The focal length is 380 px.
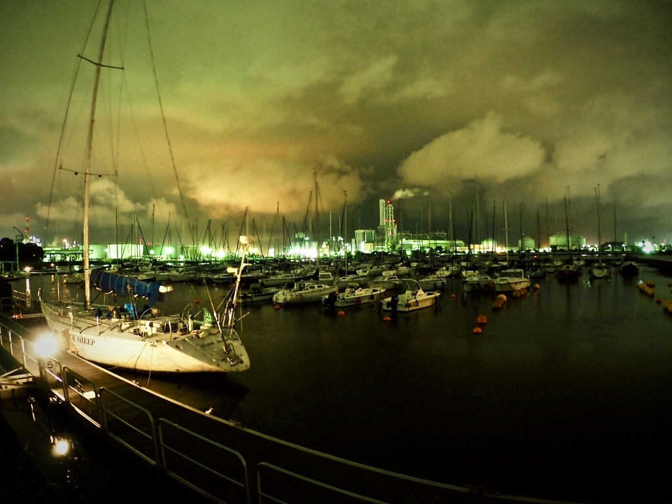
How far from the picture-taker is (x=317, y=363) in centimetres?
2064

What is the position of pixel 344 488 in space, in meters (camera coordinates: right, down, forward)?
(0.15, 3.98, 6.48)

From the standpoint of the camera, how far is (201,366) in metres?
15.3

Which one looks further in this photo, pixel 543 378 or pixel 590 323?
pixel 590 323

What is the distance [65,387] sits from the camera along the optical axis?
30.3ft

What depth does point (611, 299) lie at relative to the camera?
141ft

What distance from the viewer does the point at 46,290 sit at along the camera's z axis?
63406 millimetres

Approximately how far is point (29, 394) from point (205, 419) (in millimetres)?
7090

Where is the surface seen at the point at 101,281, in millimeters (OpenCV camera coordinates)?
(-12038, 1532, 19750)

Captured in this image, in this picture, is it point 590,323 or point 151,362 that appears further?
point 590,323

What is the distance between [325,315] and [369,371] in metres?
15.7

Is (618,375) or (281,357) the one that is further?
(281,357)

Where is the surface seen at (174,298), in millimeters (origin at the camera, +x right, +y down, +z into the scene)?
(-21477, 6168, 51312)

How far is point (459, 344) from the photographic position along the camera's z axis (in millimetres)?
23922

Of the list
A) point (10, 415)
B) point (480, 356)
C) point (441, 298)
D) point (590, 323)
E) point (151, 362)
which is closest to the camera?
point (10, 415)

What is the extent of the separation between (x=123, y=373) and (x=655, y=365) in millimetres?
25362

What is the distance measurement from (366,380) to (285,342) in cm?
915

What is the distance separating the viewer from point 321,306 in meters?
39.2

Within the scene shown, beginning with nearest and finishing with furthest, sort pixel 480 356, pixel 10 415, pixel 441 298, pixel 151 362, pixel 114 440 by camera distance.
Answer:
pixel 114 440, pixel 10 415, pixel 151 362, pixel 480 356, pixel 441 298

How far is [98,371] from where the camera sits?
12484mm

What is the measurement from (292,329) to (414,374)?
43.7ft

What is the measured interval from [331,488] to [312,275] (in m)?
52.8

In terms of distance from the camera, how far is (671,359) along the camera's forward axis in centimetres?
2012
